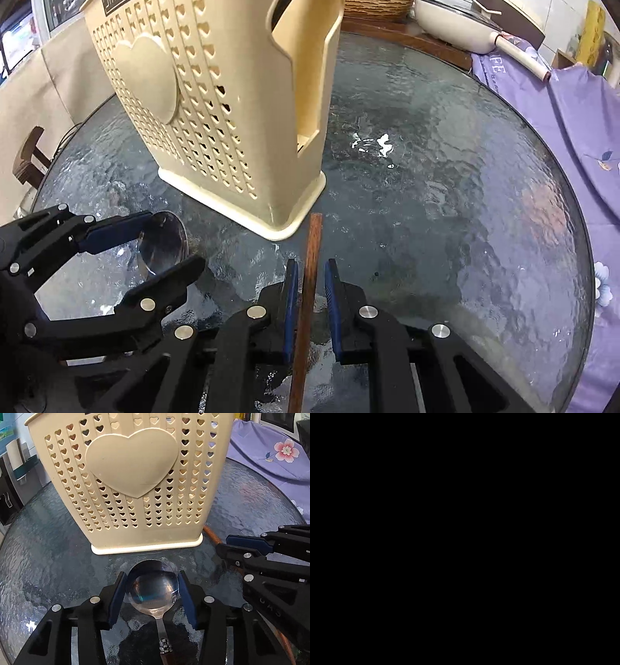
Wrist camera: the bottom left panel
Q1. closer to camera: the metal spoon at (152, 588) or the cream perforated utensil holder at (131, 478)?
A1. The cream perforated utensil holder.

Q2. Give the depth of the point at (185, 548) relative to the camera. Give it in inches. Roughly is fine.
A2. 6 inches.

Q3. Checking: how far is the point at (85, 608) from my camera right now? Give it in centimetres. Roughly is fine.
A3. 7 centimetres.

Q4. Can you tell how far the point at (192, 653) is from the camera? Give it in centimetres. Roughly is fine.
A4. 8 centimetres.

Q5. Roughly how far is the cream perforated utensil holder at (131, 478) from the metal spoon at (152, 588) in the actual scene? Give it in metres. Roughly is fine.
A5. 0.08 metres.

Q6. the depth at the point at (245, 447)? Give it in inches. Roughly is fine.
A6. 19 inches.

